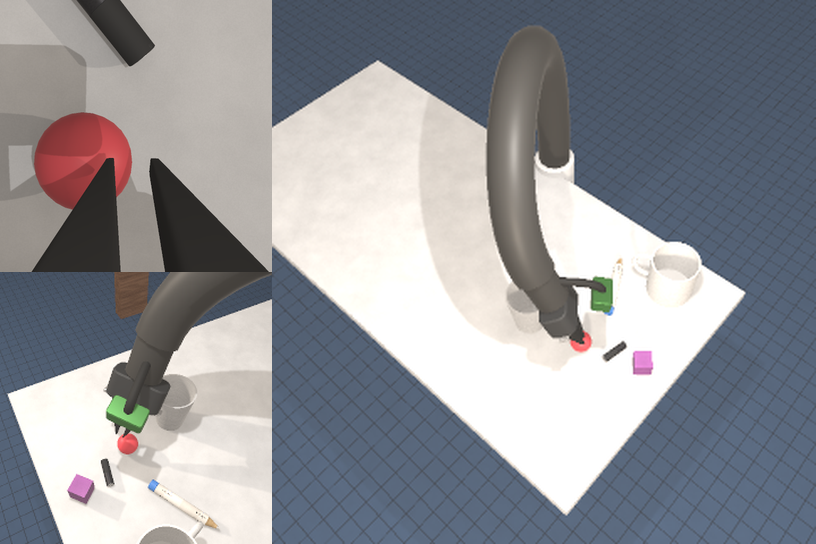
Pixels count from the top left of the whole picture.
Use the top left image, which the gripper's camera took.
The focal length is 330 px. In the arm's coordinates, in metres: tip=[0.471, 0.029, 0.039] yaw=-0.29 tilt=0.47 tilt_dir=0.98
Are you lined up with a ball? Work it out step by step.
Ball: at (79, 156)
Spot straight below the gripper: (122, 156)
Offset right in the image ≈ -0.017 m
Offset up in the image ≈ 0.000 m
Image right, in the arm's axes = (cos(yaw), sin(yaw)) = (cos(-0.29), sin(-0.29)) = (0.958, -0.286)
Image up, in the arm's axes = (-sin(yaw), cos(yaw)) = (0.286, 0.958)
Move = offset right × image right + offset up × image up = -0.017 × (0.958, -0.286) + 0.000 × (0.286, 0.958) = (-0.016, 0.005) m
Goal = tip + move = (0.471, 0.029) + (-0.016, 0.005) = (0.455, 0.034) m
Length of the move = √((-0.016)² + 0.005²) = 0.017 m
Lined up (within 0.02 m)? 0.017 < 0.02, so yes
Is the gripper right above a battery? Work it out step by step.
Battery: at (115, 24)
Spot straight below the gripper: (122, 156)
Offset right in the image ≈ 0.000 m
Offset up in the image ≈ 0.051 m
Image right, in the arm's axes = (cos(yaw), sin(yaw)) = (cos(-0.29), sin(-0.29)) = (0.958, -0.286)
Image up, in the arm's axes = (-sin(yaw), cos(yaw)) = (0.286, 0.958)
Move = offset right × image right + offset up × image up = 0.000 × (0.958, -0.286) + 0.051 × (0.286, 0.958) = (0.015, 0.049) m
Goal = tip + move = (0.471, 0.029) + (0.015, 0.049) = (0.486, 0.078) m
Length of the move = √(0.015² + 0.049²) = 0.051 m
Lined up (within 0.02 m)? 0.051 ≥ 0.02, so no
